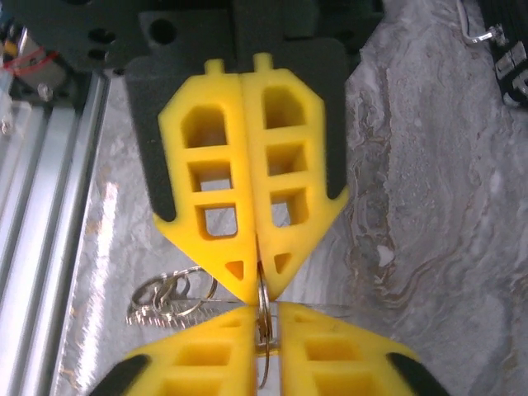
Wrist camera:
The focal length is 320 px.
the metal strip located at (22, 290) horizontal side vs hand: Left
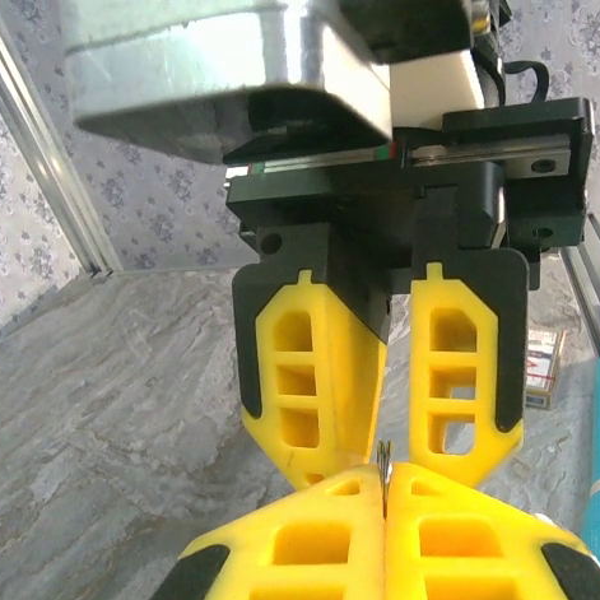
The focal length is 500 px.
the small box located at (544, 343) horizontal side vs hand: Right
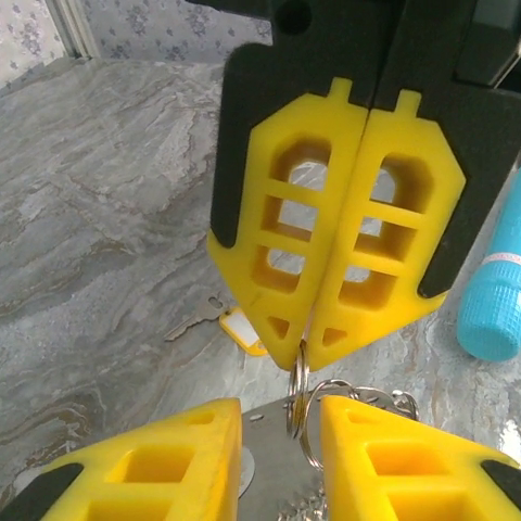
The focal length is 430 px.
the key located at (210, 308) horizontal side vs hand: Left
